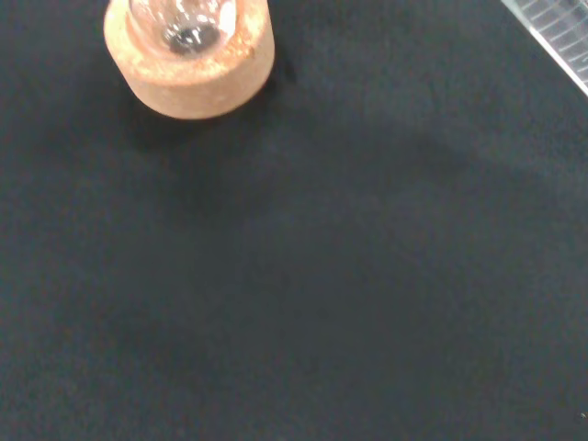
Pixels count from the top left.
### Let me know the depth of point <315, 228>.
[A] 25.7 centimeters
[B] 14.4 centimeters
A

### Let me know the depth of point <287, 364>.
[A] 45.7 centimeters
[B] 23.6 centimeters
B

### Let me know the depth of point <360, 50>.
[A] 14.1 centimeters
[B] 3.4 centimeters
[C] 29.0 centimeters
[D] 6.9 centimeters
C

